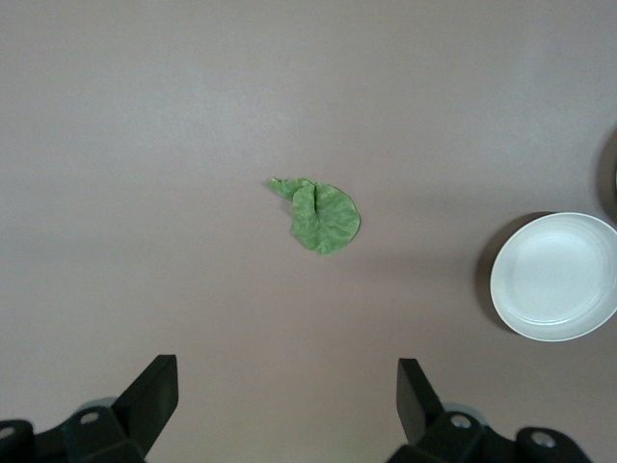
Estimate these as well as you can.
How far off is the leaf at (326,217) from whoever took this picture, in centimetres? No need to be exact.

Estimated at 56 cm.

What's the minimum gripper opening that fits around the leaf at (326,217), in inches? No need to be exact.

Around 3 in across.

